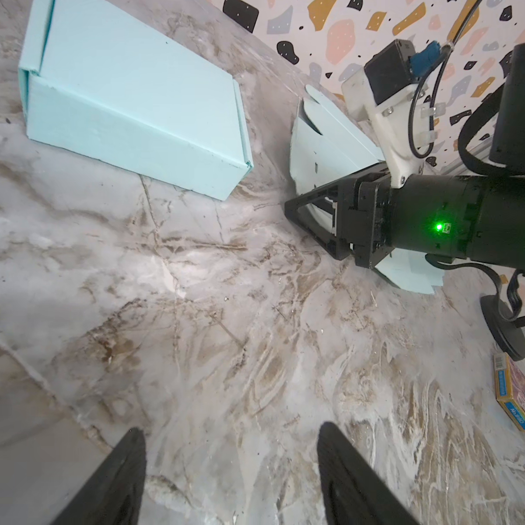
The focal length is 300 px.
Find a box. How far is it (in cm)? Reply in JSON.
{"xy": [124, 99], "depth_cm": 19.0}
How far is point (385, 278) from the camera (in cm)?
37.7
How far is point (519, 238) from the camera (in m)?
0.184
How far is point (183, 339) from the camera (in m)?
0.193
